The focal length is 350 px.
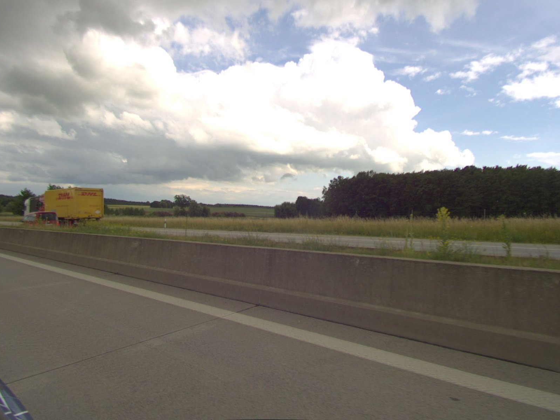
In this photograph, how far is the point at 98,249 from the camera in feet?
30.9

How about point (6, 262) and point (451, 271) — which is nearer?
point (451, 271)

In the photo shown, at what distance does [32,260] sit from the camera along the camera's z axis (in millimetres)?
11146

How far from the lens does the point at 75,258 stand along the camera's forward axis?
10.2 meters

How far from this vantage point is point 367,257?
4625mm

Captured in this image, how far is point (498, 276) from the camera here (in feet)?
12.1

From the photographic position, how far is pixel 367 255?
462 centimetres

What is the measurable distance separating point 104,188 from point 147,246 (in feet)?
83.7

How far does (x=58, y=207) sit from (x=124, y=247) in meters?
29.6

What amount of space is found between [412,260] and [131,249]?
659 centimetres

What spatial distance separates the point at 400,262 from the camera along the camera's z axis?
14.2 feet

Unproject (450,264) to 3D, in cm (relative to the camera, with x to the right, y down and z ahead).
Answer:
(192, 59, 399)

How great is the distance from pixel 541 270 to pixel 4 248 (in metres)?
18.4

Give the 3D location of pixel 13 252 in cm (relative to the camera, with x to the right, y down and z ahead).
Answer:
(-1086, 168, 1392)

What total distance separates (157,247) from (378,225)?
23.5 metres

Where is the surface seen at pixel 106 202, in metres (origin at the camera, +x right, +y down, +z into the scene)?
(-15.32, -0.69, 30.41)

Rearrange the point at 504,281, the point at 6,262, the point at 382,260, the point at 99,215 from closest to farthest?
the point at 504,281 < the point at 382,260 < the point at 6,262 < the point at 99,215

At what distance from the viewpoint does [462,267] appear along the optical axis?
3.92 m

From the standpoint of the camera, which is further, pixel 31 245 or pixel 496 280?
pixel 31 245

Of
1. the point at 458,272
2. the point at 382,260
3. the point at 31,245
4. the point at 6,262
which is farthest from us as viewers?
the point at 31,245

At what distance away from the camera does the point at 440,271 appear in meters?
4.05

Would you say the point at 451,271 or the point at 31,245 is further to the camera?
the point at 31,245

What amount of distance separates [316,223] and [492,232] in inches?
541
